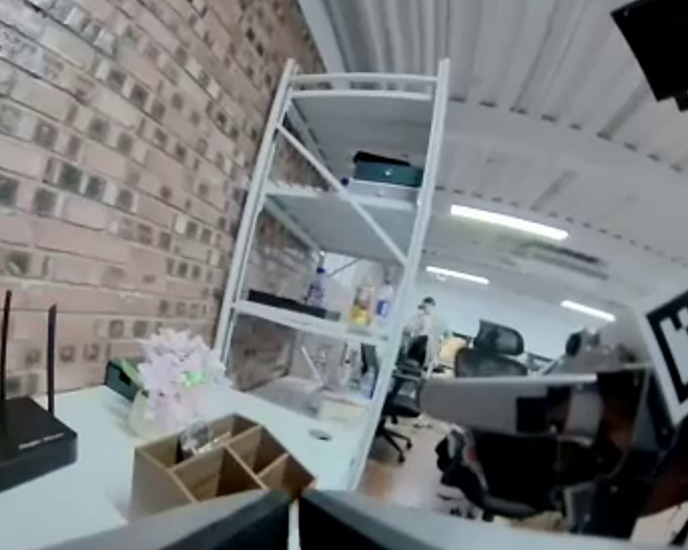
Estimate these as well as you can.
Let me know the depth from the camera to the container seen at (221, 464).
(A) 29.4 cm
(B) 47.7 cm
A
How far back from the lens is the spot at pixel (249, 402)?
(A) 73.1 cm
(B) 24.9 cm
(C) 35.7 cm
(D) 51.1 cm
A
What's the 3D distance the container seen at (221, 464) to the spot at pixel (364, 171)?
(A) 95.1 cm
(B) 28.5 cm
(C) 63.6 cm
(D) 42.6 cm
A
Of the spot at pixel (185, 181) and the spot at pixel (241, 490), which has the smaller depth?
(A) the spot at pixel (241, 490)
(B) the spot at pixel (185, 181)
A
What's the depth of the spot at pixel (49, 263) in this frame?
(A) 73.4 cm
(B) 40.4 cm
B
